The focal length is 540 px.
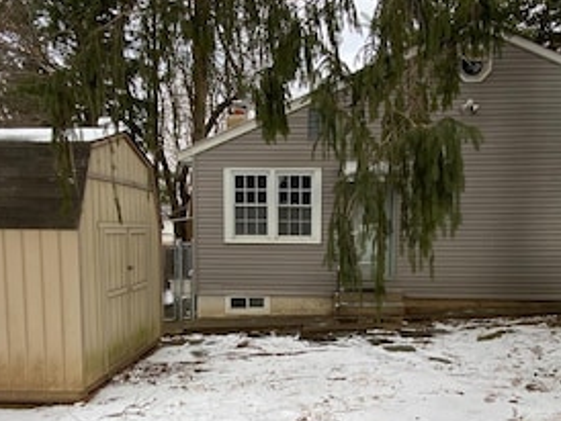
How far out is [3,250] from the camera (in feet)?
17.1

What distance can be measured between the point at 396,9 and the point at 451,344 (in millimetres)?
4576

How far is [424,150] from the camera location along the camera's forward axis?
4.01m

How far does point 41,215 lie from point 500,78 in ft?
26.4

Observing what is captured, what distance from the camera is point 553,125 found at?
9.74 m

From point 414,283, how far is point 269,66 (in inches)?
252

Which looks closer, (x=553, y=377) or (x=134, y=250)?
(x=553, y=377)

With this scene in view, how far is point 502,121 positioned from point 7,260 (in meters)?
8.27

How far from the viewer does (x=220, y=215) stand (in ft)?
33.3

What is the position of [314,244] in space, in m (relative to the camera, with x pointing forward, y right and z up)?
(9.96, 0.64, -0.67)

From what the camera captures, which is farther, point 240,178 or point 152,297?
point 240,178

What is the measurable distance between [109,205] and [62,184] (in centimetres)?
88

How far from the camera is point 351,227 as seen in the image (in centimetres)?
439

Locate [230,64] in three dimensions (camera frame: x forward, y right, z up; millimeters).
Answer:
(4637, -391, 1147)

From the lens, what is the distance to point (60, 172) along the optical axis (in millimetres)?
4908

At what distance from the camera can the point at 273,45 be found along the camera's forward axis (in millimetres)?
4504

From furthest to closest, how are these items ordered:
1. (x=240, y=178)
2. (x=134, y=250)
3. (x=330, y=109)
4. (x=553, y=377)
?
(x=240, y=178)
(x=134, y=250)
(x=553, y=377)
(x=330, y=109)

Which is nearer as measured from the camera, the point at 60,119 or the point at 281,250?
the point at 60,119

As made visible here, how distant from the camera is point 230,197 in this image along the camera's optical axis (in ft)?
33.1

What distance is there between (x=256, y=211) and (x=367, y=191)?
6.12 m

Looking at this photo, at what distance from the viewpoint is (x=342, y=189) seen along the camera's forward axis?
14.3 ft

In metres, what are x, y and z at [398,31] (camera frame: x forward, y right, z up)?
(4.35, 0.91, 1.33)

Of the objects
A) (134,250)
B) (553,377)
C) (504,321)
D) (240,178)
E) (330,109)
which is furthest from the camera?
(240,178)
